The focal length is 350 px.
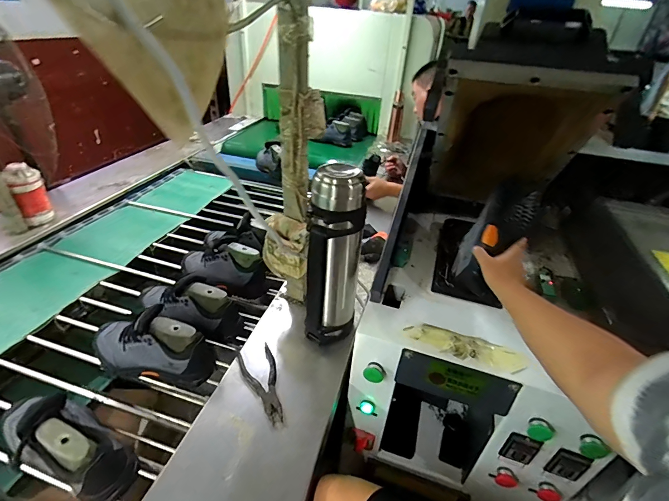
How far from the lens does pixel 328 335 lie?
82.5 cm

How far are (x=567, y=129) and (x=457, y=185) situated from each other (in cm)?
34.9

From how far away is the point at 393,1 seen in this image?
2.112 metres

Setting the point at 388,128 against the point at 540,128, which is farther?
the point at 388,128

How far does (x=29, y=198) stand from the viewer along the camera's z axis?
1166mm

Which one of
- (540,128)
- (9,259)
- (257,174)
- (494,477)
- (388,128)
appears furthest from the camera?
(388,128)

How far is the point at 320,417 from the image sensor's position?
0.723 m

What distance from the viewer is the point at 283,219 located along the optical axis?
80.5 cm

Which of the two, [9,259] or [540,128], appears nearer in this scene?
[540,128]

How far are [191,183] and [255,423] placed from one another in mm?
1336

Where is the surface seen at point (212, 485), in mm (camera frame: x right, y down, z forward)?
(-200, 386, 569)

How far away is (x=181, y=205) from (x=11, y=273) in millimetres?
615

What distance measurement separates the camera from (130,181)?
60.77 inches

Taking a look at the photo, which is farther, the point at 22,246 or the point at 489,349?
the point at 22,246

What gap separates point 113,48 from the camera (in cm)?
23.9

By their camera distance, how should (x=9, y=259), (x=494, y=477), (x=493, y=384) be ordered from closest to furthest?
(x=493, y=384)
(x=494, y=477)
(x=9, y=259)

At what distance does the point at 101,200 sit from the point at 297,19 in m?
1.264

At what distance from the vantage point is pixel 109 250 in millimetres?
1185

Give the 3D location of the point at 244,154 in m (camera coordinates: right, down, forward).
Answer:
(-0.525, -0.559, 2.026)

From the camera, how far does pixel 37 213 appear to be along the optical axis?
3.906 ft

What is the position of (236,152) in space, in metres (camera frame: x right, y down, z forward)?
(-0.591, -0.592, 2.084)

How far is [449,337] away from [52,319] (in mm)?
991

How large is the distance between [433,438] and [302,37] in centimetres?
97.9
